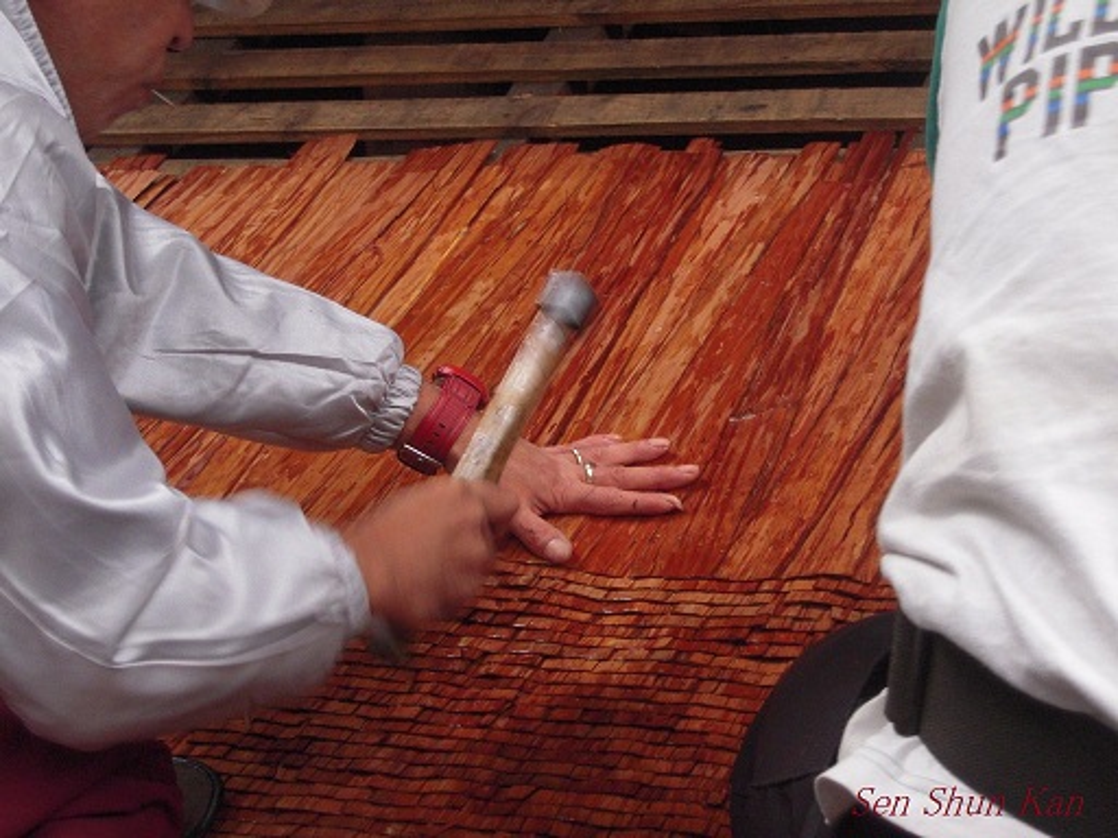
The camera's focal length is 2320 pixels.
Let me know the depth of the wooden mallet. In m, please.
1.81 m
